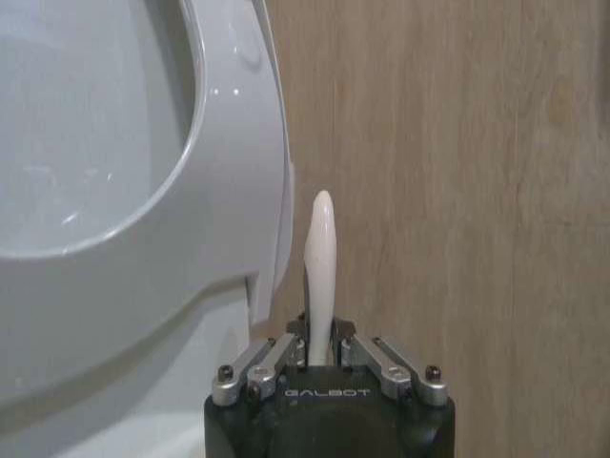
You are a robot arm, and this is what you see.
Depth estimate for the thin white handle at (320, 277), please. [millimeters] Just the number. 208
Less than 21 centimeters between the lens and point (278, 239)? no
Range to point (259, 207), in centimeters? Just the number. 27.9
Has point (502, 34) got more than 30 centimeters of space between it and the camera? yes
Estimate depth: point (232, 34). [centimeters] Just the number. 26.8
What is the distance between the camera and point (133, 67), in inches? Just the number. 9.9
